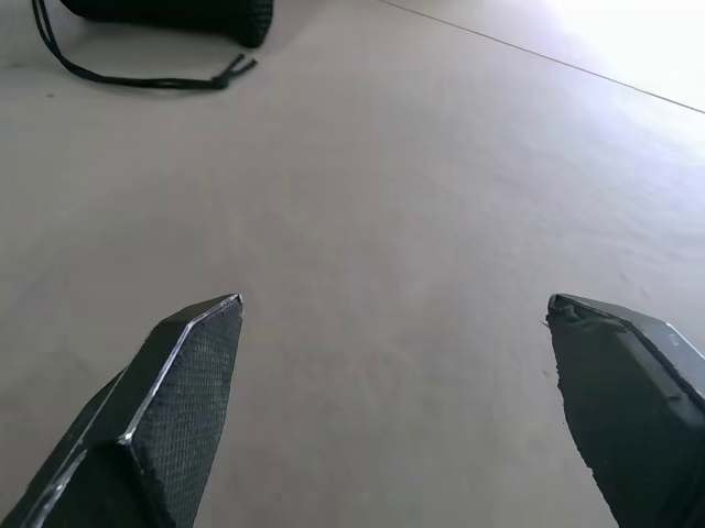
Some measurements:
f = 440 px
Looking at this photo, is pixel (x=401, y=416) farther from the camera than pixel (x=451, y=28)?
no
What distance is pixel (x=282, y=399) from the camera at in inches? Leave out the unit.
4.6
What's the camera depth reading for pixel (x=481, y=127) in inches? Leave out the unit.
8.8
